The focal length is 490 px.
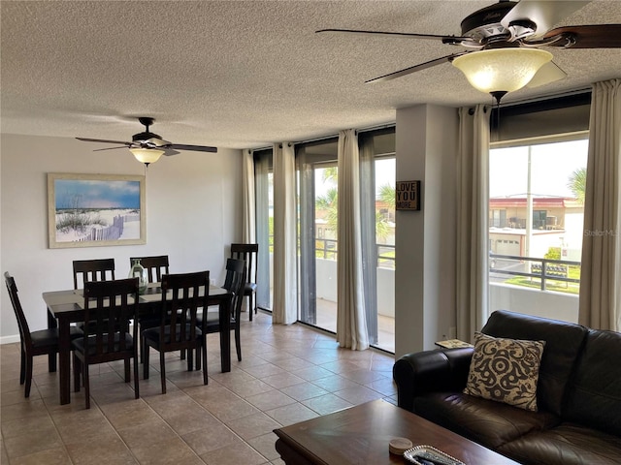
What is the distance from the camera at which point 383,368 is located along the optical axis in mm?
4793

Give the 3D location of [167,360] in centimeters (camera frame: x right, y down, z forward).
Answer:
(-148, 133, 509)

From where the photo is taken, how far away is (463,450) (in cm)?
217

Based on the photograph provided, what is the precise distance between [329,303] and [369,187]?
1973mm

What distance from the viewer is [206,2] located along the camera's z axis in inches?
81.7

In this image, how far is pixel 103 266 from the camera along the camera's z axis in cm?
535

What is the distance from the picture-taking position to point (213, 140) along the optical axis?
6.34 meters

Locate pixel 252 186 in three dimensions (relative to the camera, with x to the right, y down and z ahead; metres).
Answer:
(-0.86, -0.68, 7.30)

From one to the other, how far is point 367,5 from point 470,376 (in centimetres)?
222

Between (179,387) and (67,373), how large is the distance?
0.91m

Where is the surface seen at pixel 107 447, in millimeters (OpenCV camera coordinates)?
(-1336, 1412, 3230)

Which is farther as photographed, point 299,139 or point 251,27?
point 299,139

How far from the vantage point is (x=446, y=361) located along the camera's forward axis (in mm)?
3129

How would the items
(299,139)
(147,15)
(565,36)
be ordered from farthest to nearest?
(299,139)
(147,15)
(565,36)

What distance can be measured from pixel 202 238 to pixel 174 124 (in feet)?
7.94

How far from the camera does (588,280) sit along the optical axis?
3529mm

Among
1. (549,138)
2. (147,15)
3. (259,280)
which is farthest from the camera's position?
(259,280)

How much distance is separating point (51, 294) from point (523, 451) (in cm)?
415

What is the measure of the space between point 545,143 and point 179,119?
128 inches

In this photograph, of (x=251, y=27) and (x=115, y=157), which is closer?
(x=251, y=27)

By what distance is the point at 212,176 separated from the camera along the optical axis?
7.14 m

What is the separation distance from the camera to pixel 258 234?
289 inches
